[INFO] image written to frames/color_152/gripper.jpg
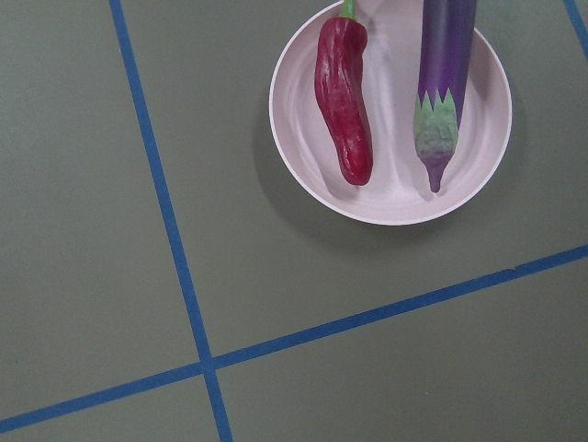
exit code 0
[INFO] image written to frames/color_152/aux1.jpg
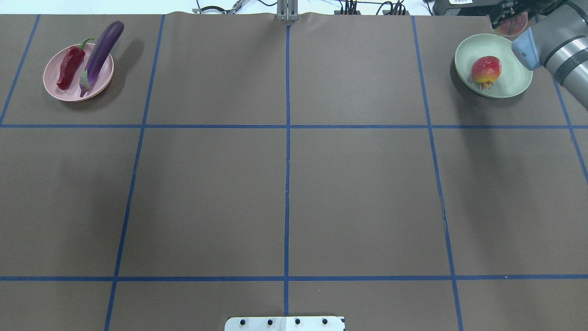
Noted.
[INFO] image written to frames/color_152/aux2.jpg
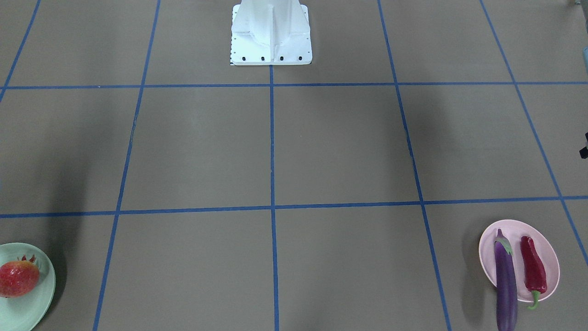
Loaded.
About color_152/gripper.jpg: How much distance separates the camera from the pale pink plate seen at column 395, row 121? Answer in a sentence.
The pale pink plate seen at column 395, row 121 sits about 37.0 centimeters away.
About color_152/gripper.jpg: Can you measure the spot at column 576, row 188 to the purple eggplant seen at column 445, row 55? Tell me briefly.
Looks like 16.6 centimeters.
